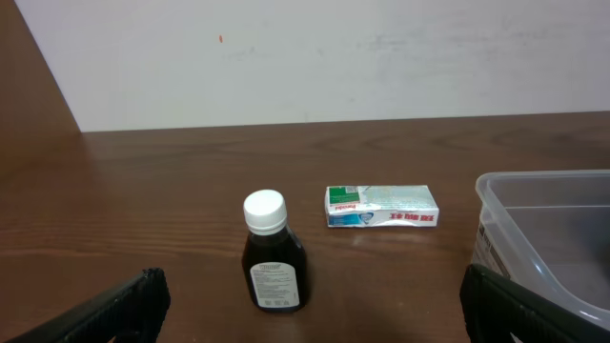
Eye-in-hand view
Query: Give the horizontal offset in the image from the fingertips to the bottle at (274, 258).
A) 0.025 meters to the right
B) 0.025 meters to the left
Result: B) 0.025 meters to the left
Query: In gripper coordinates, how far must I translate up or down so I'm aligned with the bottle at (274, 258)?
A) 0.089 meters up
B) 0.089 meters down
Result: B) 0.089 meters down
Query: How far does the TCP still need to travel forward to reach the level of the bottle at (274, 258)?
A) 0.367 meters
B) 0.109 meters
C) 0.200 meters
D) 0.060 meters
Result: B) 0.109 meters
